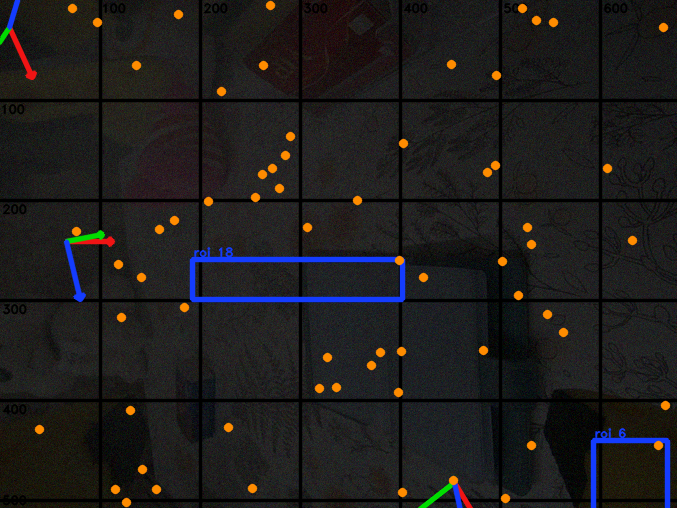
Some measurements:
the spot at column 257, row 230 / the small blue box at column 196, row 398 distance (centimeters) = 21
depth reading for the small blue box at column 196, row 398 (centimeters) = 43
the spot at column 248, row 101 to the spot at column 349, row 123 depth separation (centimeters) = 9
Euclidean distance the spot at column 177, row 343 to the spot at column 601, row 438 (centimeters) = 52
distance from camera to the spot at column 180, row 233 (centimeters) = 49
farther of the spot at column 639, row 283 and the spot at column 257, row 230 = spot at column 257, row 230
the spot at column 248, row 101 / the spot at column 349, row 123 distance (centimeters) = 13
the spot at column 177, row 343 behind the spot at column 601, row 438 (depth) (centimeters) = 45
